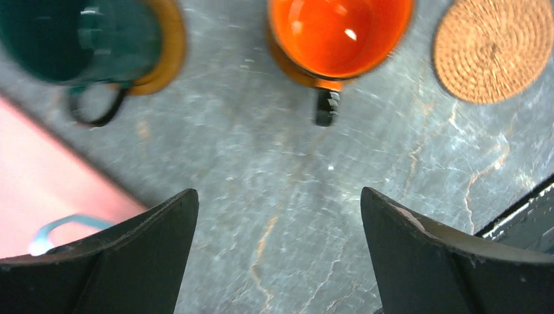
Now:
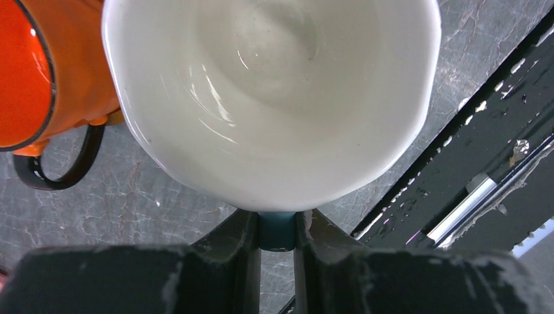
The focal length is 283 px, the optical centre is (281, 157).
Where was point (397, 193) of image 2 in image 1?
[547, 187]
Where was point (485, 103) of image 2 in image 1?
out of view
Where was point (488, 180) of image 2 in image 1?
out of view
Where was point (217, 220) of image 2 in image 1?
[380, 190]
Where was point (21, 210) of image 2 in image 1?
[198, 156]
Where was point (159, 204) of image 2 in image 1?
[331, 168]
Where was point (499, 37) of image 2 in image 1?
out of view
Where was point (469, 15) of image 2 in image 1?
out of view
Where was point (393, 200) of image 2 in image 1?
[542, 193]
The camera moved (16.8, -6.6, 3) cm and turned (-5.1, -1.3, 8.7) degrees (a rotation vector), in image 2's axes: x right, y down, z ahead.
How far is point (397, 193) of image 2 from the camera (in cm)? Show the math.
Match in image 1: (547, 187)
Lens distortion: small
With the camera's turn undone = (547, 187) rotated by (5.1, 1.3, -8.7) degrees = (559, 120)
Disparity in x = 559 - 397 = 162 px
Pixels from centre = 559 - 281 = 278 px
Depth = (focal length · move right - pixels from centre · move ahead) / disparity = (283 · 16.8 - 278 · 3) / 162 = (4754.4 - 834) / 162 = 3920.4 / 162 = 24.2 cm
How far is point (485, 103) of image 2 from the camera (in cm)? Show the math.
Match in image 1: out of view, so can't triangulate
Estimated depth ≈ 20.7 cm
